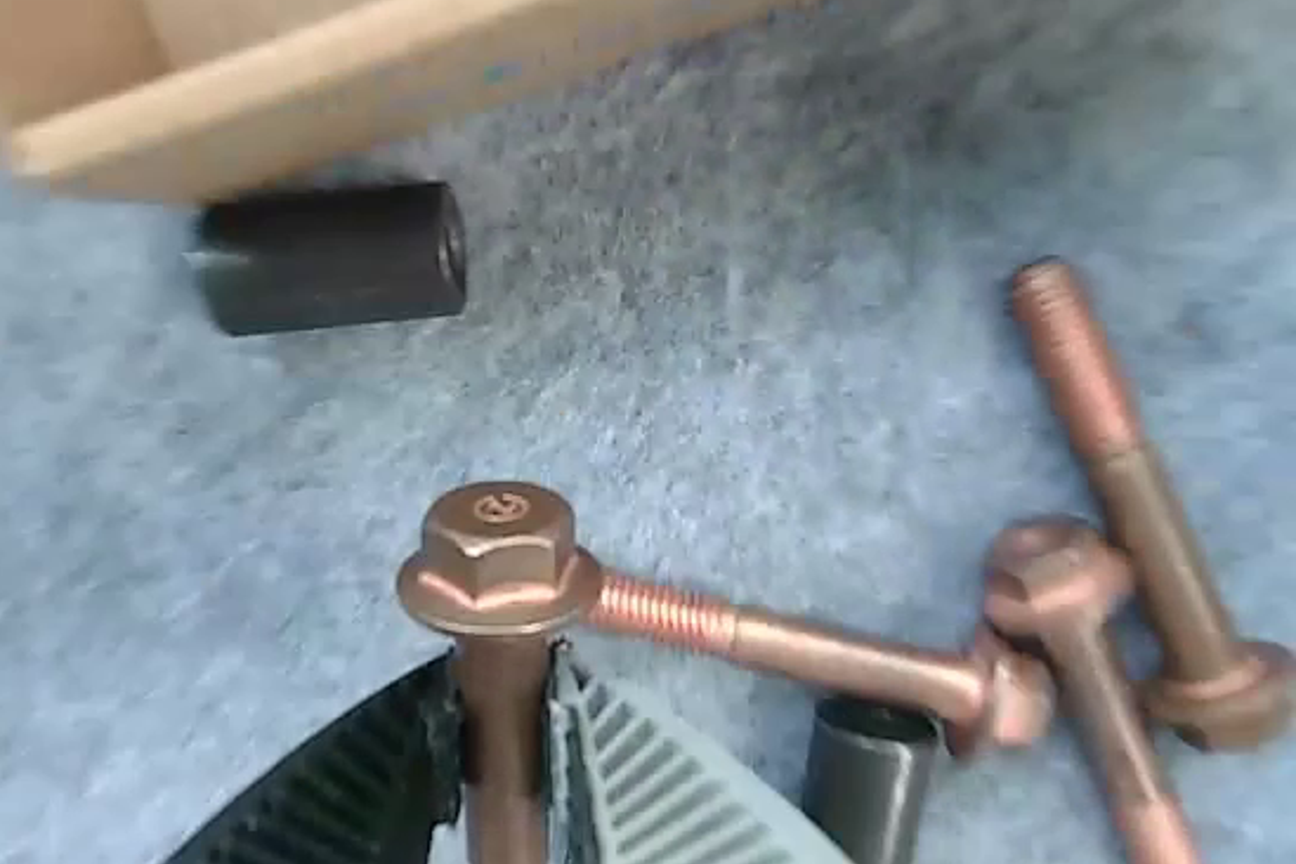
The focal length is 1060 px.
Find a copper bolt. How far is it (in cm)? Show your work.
Pixel: (990, 692)
Edges: (691, 593), (1048, 718)
Size in pixels = sqrt((1048 - 691)^2 + (718 - 593)^2) = 378 px
Real size: about 5.2 cm
Distance from the camera = focal length * real size / size in pixels = 1060 * 5.2 / 378 = 14.6 cm
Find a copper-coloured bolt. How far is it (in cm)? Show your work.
Pixel: (1219, 692)
Edges: (1031, 351), (1255, 745)
Size in pixels = sqrt((1255 - 1031)^2 + (745 - 351)^2) = 453 px
Real size: about 6.3 cm
Distance from the camera = focal length * real size / size in pixels = 1060 * 6.3 / 453 = 14.7 cm
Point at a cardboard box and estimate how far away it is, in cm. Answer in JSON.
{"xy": [46, 55], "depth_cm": 11.1}
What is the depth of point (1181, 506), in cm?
14.6
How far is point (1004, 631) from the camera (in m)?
0.151
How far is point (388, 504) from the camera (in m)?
0.162
